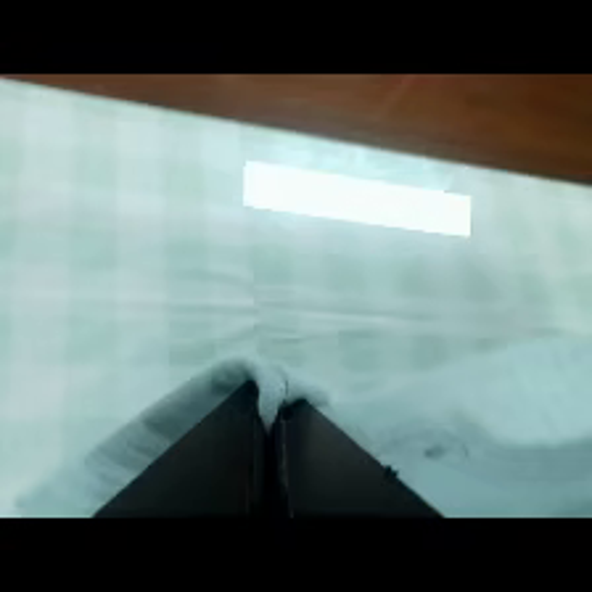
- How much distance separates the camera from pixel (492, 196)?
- about 736 millimetres
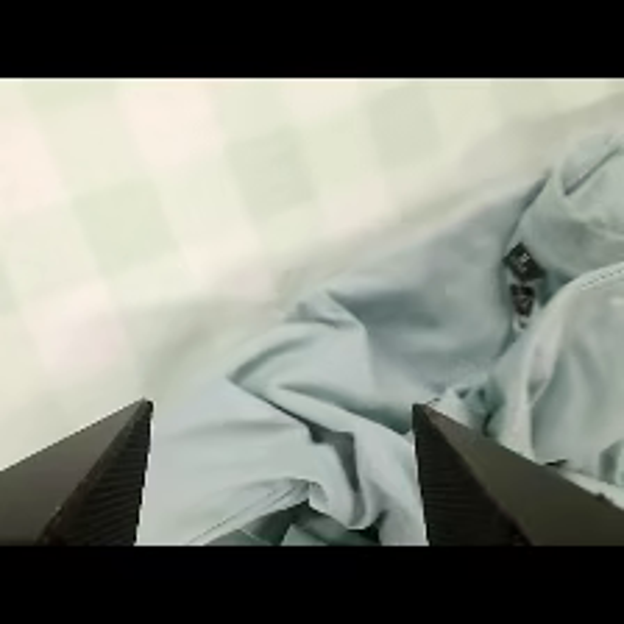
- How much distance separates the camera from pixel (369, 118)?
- about 346 millimetres
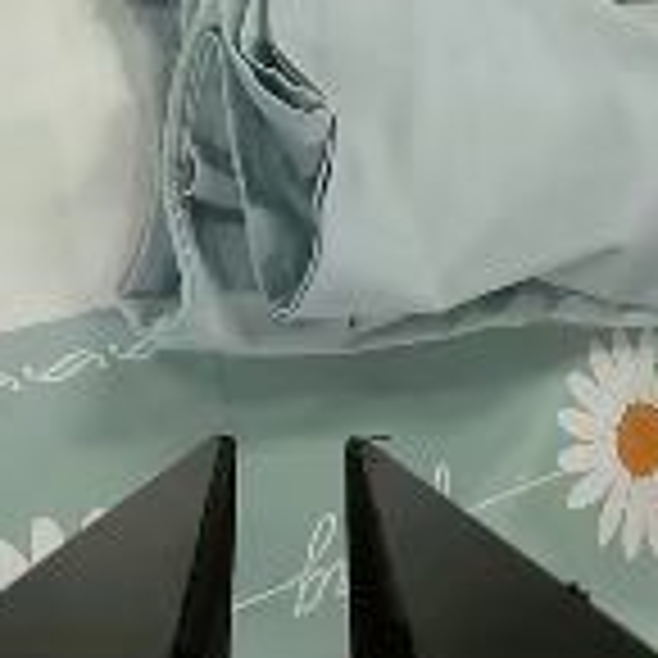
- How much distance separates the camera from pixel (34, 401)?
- about 404 millimetres
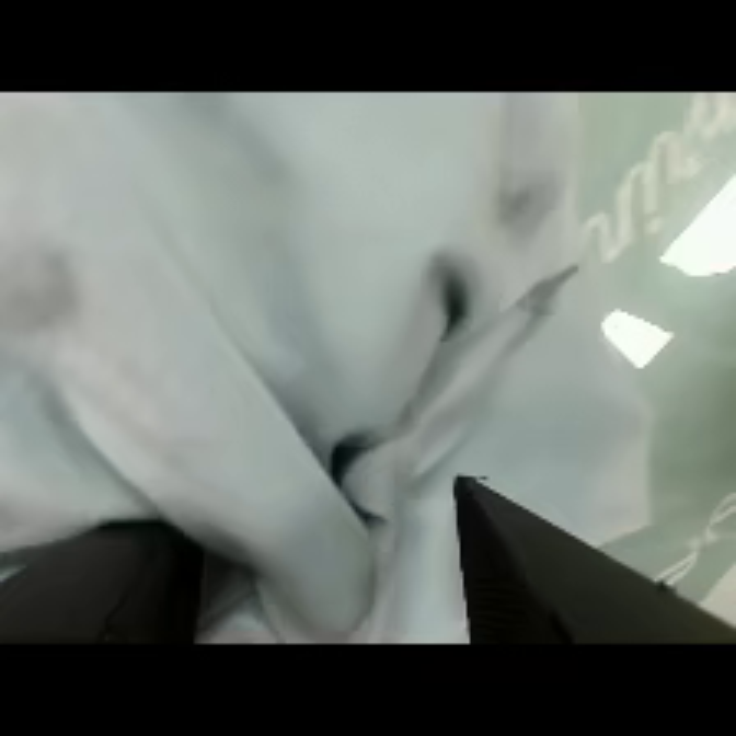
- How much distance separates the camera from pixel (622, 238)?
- about 242 millimetres
